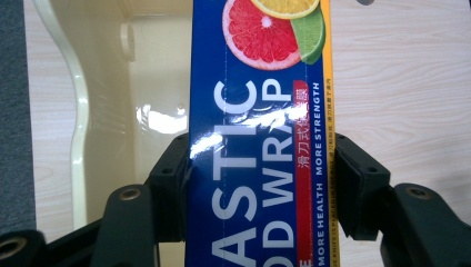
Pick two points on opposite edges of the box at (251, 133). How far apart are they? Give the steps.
Physical span ≈ 5.2 cm
Edges: (189, 133), (334, 133)
Span in pixels = 334 − 189 = 145 px
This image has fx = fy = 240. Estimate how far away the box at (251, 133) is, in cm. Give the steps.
Distance from the camera = focal length × physical span / span in pixels = 240 × 5.2 / 145 = 8.6 cm
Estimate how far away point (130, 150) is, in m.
0.327
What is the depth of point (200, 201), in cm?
8.1
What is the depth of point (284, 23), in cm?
9.1
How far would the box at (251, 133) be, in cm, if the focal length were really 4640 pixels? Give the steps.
Distance from the camera = focal length × physical span / span in pixels = 4640 × 5.2 / 145 = 166.4 cm
